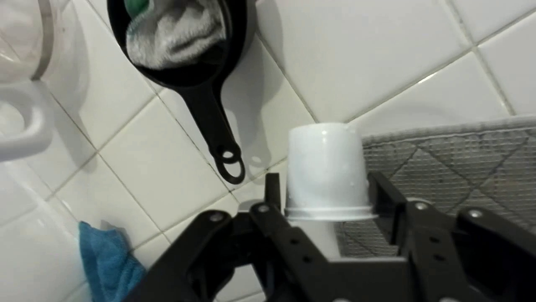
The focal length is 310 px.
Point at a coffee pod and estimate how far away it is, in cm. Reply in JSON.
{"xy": [329, 172], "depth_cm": 15.4}
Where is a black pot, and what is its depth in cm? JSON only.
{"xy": [196, 79], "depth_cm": 19.6}
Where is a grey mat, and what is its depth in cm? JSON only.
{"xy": [452, 180], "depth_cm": 21.9}
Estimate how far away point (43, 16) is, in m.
0.266
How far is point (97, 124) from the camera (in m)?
0.322
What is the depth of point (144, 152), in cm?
31.4
